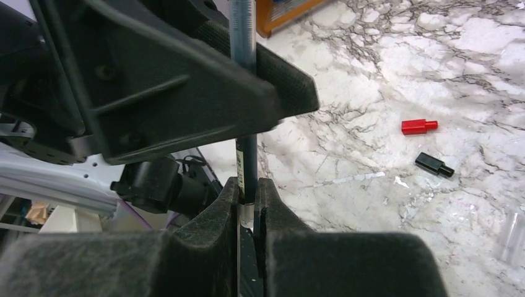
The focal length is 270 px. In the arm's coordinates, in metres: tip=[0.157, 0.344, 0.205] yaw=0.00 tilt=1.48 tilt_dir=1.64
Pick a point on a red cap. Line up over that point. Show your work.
Red cap: at (414, 126)
Where the gripper would land: (252, 183)
Offset right in the picture: about 0.079 m
Offset up in the picture: about 0.111 m
Picture right, in the arm's axes = (cos(yaw), sin(yaw)) = (cos(0.00), sin(0.00)) = (1.000, 0.000)
Picture up, in the arm's axes = (-sin(yaw), cos(yaw)) = (0.000, 1.000)
Move = offset right * picture right + offset up * picture up = 0.079 * (1.000, 0.000) + 0.111 * (0.000, 1.000) = (0.079, 0.111) m
Goal = tip + move = (0.157, 0.344) + (0.079, 0.111) = (0.236, 0.455) m
Length of the move = sqrt(0.079^2 + 0.111^2) = 0.136 m
Lined up before moving (within 0.02 m)? 0.136 >= 0.02, so no
